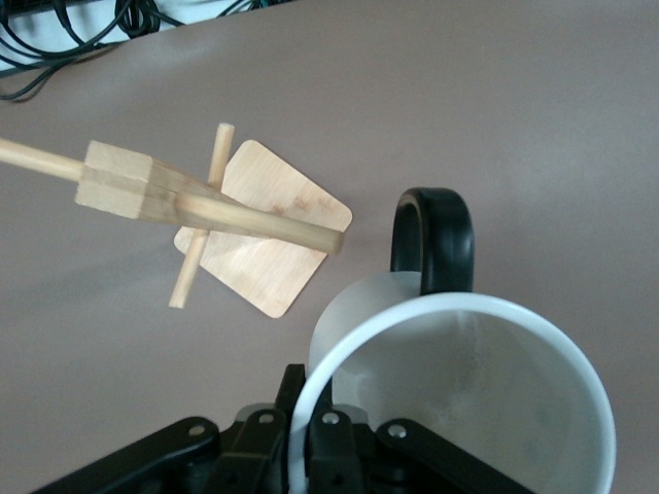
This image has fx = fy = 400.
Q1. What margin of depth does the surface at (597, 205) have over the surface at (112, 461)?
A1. Taking the surface at (112, 461) as the reference, the surface at (597, 205) is farther away by 397 mm.

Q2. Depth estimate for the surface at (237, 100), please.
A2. The camera depth at the surface at (237, 100) is 492 mm.

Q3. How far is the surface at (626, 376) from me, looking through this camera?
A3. The surface at (626, 376) is at a depth of 493 mm.

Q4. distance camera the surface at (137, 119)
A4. In this image, the depth of the surface at (137, 119) is roughly 492 mm.

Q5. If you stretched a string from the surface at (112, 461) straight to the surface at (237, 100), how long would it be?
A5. The distance from the surface at (112, 461) to the surface at (237, 100) is 466 mm.

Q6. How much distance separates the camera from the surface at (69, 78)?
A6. The camera depth at the surface at (69, 78) is 492 mm.

